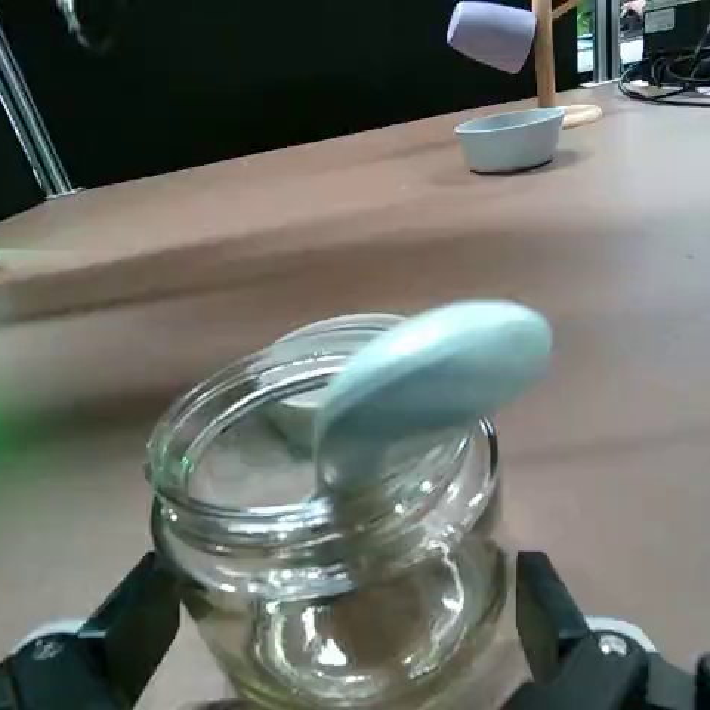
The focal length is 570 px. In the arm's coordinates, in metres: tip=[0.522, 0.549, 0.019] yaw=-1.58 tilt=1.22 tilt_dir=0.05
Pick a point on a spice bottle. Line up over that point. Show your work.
Spice bottle: at (326, 585)
Where the gripper would land: (352, 558)
Error right in the image ~ 0.000 m
Error up in the image ~ -0.028 m
Image right, in the arm's axes = (cos(yaw), sin(yaw)) = (cos(-1.58), sin(-1.58)) = (-0.009, -1.000)
Image up, in the arm's axes = (-sin(yaw), cos(yaw)) = (1.000, -0.009)
Move = error right * image right + error up * image up = 0.000 * (-0.009, -1.000) + (-0.028) * (1.000, -0.009) = (-0.028, 0.000) m
Target = tip + move = (0.522, 0.549) + (-0.028, 0.000) = (0.494, 0.549) m
Length of the move = sqrt((-0.028)**2 + 0.000**2) = 0.028 m
Already lined up (within 0.02 m)? 0.028 >= 0.02, so no
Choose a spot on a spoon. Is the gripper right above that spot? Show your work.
Spoon: at (428, 370)
Where the gripper would land: (352, 558)
Error right in the image ~ 0.028 m
Error up in the image ~ -0.006 m, ignoring height (the point only appears above the landing spot because of the viewpoint)
Image right, in the arm's axes = (cos(yaw), sin(yaw)) = (cos(-1.58), sin(-1.58)) = (-0.009, -1.000)
Image up, in the arm's axes = (-sin(yaw), cos(yaw)) = (1.000, -0.009)
Move = error right * image right + error up * image up = 0.028 * (-0.009, -1.000) + (-0.006) * (1.000, -0.009) = (-0.006, -0.028) m
Target = tip + move = (0.522, 0.549) + (-0.006, -0.028) = (0.516, 0.521) m
Length of the move = sqrt((-0.006)**2 + (-0.028)**2) = 0.029 m
Lined up (within 0.02 m)? 0.029 >= 0.02, so no
